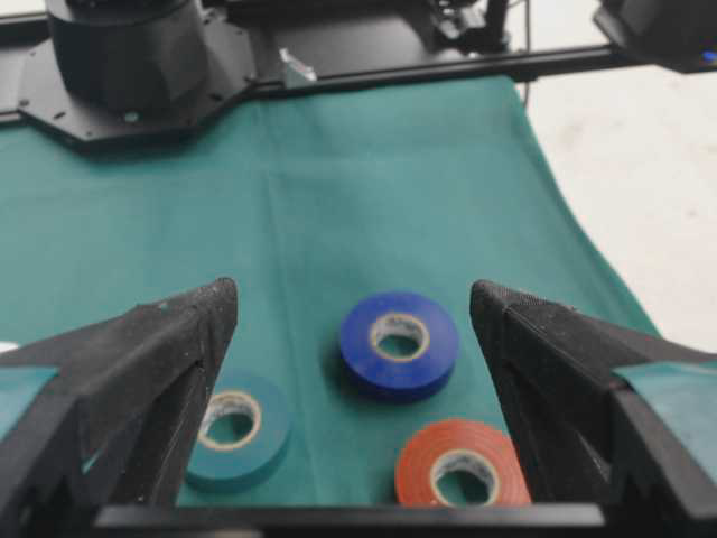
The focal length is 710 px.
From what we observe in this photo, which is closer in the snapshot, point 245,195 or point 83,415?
point 83,415

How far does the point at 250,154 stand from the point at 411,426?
0.294 m

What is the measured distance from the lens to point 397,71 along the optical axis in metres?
0.703

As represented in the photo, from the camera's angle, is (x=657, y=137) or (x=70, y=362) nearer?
(x=70, y=362)

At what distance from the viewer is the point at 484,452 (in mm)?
405

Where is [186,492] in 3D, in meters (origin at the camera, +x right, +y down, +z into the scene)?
(-0.093, 0.131, 0.408)

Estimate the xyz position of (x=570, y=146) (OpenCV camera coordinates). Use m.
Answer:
(0.639, -0.338, 2.052)

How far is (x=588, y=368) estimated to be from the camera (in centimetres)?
10.7

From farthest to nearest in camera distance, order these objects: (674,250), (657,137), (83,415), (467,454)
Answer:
1. (657,137)
2. (674,250)
3. (467,454)
4. (83,415)

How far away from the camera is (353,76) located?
27.38 inches

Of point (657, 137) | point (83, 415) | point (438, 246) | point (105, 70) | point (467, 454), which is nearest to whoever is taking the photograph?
point (83, 415)

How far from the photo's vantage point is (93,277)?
0.521m

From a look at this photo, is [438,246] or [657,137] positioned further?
[657,137]

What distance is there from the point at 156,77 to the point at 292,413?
0.325m

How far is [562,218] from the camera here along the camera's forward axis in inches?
22.40

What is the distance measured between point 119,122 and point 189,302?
51.8 cm

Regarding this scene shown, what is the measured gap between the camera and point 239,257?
0.535 m

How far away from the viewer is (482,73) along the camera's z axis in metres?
0.713

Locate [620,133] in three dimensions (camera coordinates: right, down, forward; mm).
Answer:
(797, -382, 2091)

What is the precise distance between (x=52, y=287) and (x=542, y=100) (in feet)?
6.410

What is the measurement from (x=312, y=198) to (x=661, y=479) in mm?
504

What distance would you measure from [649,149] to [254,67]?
5.470 ft

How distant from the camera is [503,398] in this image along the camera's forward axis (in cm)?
15.0
